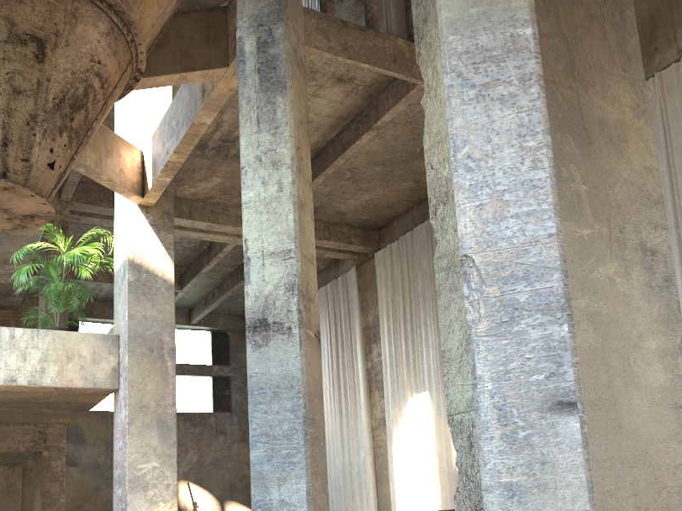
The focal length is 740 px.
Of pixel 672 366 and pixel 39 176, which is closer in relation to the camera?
pixel 672 366

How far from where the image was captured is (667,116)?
12786mm

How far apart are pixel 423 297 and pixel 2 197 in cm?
1426

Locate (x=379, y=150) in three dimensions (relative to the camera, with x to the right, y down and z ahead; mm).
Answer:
(858, -2270, 16683)

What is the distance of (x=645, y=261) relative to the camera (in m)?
3.71

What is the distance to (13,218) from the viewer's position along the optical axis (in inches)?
205

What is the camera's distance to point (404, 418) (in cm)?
1845

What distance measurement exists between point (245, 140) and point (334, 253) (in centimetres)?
1671

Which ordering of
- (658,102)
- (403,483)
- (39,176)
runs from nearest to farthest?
(39,176) → (658,102) → (403,483)

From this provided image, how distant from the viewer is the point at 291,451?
3.68 m

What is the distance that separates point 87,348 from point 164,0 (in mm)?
5071

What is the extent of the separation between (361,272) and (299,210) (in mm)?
17585

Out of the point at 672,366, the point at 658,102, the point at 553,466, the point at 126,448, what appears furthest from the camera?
the point at 658,102

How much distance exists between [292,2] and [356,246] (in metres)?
16.0

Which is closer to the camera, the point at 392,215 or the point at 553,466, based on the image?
the point at 553,466

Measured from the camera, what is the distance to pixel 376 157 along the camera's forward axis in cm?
1700

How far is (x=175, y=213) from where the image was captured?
1827 cm

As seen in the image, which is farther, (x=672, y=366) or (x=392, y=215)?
(x=392, y=215)

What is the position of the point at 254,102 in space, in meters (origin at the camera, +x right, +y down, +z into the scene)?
(-0.49, -0.85, 4.39)

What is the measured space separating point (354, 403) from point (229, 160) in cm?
792

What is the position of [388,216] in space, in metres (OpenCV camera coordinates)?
(1.29, -1.02, 20.15)

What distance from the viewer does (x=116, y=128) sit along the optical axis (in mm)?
10833

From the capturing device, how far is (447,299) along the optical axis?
12.1 ft
